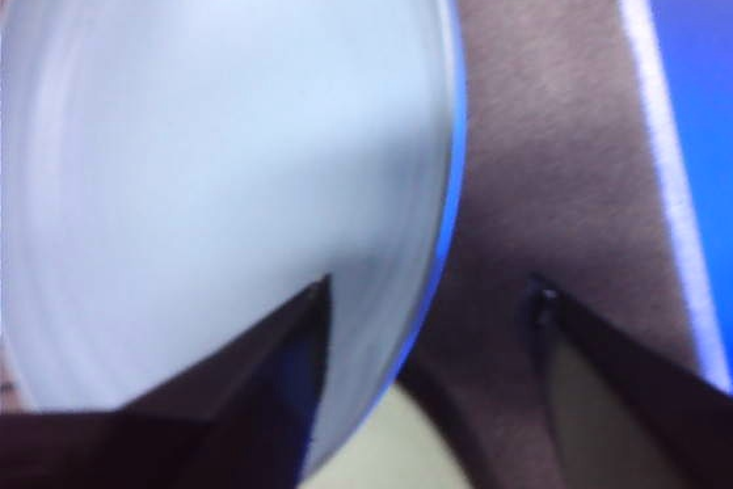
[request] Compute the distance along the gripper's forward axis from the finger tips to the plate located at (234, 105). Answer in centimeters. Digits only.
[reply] 9.4
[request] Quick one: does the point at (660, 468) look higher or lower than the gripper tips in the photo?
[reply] lower
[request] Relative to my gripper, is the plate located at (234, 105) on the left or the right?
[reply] left
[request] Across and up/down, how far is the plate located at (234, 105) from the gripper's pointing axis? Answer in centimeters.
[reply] 6.8 left, 2.2 up
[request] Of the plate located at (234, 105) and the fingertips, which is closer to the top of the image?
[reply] the plate located at (234, 105)
